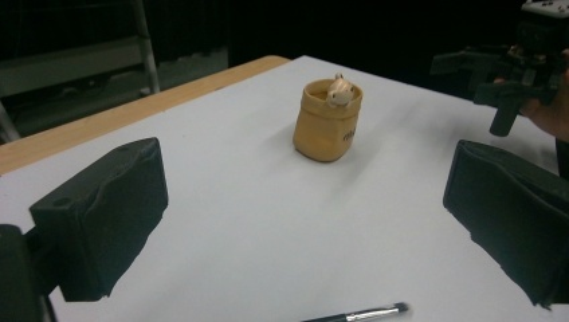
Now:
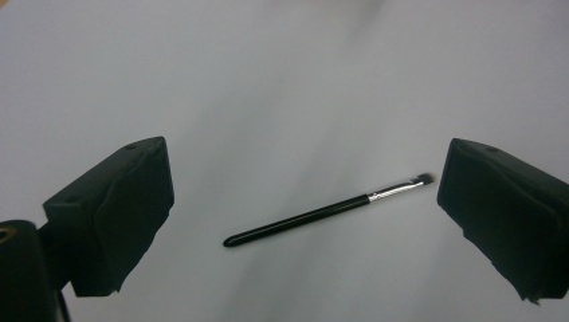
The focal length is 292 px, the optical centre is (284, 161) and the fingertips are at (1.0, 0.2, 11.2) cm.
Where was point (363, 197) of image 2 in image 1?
[342, 316]
